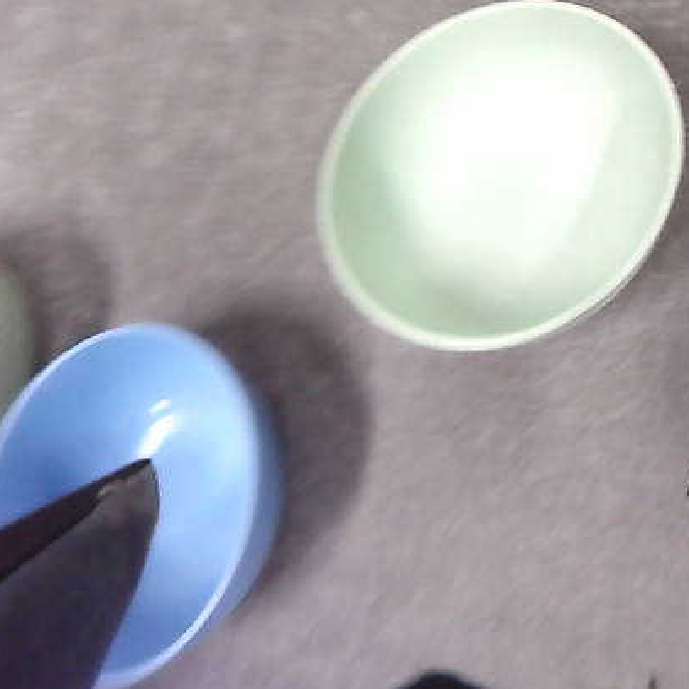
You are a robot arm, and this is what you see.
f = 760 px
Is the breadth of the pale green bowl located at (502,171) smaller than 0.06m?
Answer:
No.
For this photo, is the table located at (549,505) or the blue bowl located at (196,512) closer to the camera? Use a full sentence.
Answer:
In the comparison between the table located at (549,505) and the blue bowl located at (196,512), the closer to the camera is the table.
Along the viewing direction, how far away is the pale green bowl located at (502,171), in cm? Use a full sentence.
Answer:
The pale green bowl located at (502,171) is at a depth of 33.3cm.
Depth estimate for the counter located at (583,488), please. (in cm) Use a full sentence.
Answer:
The camera is separated from the counter located at (583,488) by 28.9cm.
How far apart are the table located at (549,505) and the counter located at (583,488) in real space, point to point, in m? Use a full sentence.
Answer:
The straight-line distance between the table located at (549,505) and the counter located at (583,488) is 0.015m.
